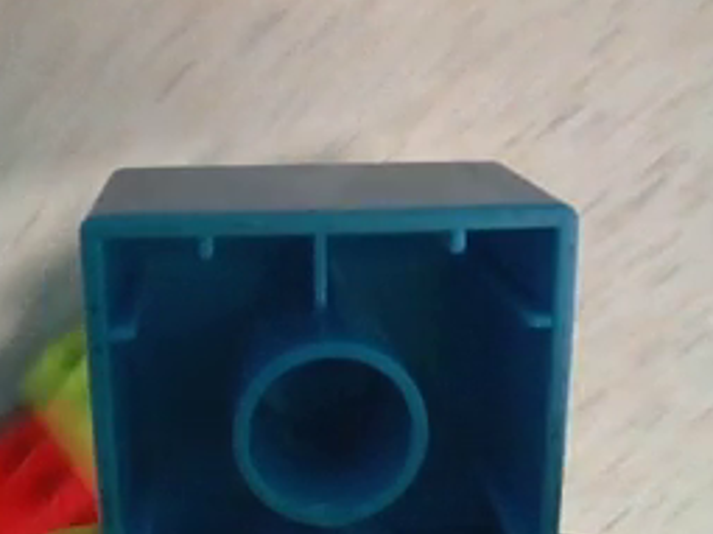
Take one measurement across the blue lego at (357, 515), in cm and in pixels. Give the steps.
True size ~ 3.2 cm
Opposite edges: (102, 515), (557, 515)
Size in the image = 557 - 102 = 455 px
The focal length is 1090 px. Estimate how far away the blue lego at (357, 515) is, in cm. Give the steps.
Distance = focal length * true size / size in the image = 1090 * 3.2 / 455 = 7.7 cm
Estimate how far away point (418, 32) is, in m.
0.219
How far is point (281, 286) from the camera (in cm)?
8.2
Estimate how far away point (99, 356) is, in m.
0.072
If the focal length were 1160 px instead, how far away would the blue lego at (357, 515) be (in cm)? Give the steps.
Distance = focal length * true size / size in the image = 1160 * 3.2 / 455 = 8.2 cm
